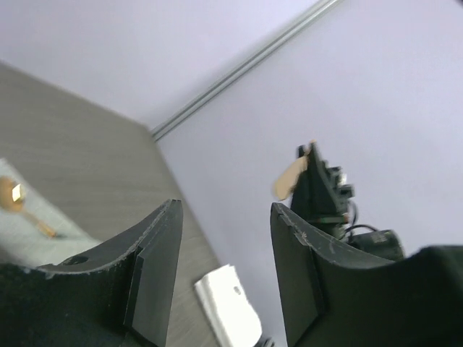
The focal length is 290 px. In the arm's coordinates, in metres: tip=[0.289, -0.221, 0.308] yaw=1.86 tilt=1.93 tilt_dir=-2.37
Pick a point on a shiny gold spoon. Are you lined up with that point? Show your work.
Shiny gold spoon: at (11, 191)
Where the gripper would land if it went straight down: below the picture
Error right in the picture: about -0.122 m
Error up in the picture: about 0.201 m
Picture right, in the arm's axes = (cos(yaw), sin(yaw)) = (cos(1.86), sin(1.86)) = (-0.285, 0.958)
Picture up, in the arm's axes = (-sin(yaw), cos(yaw)) = (-0.958, -0.285)
Move = error right * picture right + error up * picture up = -0.122 * (-0.285, 0.958) + 0.201 * (-0.958, -0.285) = (-0.158, -0.174) m
Goal = tip + move = (0.289, -0.221) + (-0.158, -0.174) = (0.131, -0.395) m
Distance to move = sqrt((-0.158)^2 + (-0.174)^2) = 0.235 m
Lined up (within 0.02 m)? 0.235 >= 0.02, so no
